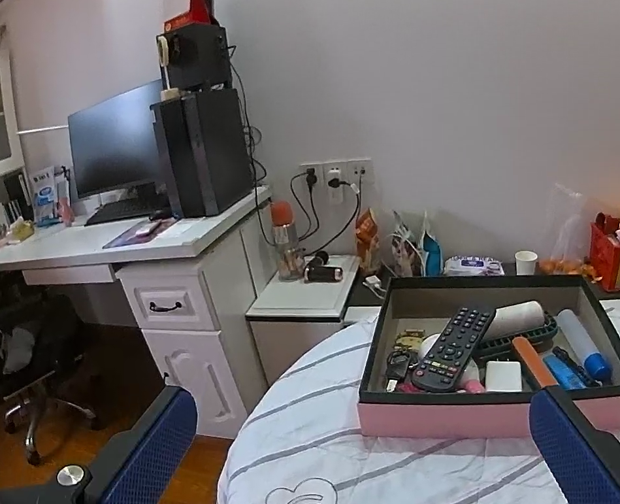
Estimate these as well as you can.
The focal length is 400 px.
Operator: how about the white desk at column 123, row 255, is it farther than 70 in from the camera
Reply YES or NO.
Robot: NO
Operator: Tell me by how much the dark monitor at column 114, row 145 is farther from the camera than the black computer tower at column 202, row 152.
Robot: Around 11.1 in
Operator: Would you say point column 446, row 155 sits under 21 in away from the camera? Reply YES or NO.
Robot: NO
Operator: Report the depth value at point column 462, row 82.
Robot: Around 43.2 in
